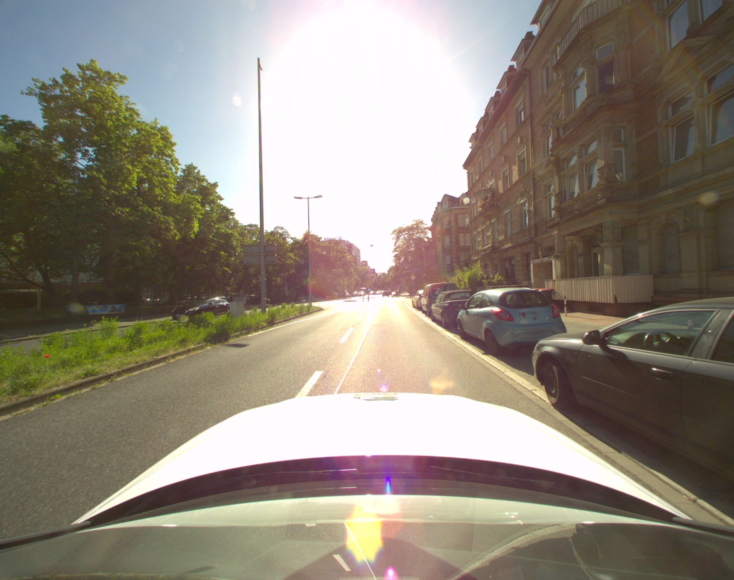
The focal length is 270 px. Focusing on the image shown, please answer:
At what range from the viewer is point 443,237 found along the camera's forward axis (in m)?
51.1

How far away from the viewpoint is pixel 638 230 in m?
10.8

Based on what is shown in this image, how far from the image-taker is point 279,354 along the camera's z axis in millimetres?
6712

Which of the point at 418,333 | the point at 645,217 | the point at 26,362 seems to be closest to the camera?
the point at 26,362

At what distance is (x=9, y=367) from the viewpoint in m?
4.73

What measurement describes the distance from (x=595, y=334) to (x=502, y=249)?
21.9 meters

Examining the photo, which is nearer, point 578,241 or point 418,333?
point 418,333

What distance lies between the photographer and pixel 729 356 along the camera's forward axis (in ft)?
6.20

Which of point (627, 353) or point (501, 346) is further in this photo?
point (501, 346)

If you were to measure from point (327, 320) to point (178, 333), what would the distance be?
23.5ft

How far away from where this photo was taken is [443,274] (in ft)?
168

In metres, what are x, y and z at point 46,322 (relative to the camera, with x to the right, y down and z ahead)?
(-19.49, 2.04, 16.45)

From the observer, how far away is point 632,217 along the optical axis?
34.8ft

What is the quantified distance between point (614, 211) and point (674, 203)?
1621 millimetres

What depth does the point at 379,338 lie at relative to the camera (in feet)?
28.8

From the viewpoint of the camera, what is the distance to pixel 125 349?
635cm

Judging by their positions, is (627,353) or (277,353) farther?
(277,353)

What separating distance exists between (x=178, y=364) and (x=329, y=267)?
181 feet

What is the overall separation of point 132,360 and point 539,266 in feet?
66.0

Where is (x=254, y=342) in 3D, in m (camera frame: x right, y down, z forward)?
(-3.55, 1.63, 8.31)

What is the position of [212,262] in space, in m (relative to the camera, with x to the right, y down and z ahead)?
(-17.99, -2.91, 30.95)

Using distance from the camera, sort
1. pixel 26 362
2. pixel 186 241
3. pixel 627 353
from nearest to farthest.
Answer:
1. pixel 627 353
2. pixel 26 362
3. pixel 186 241

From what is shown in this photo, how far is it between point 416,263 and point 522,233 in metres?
43.7
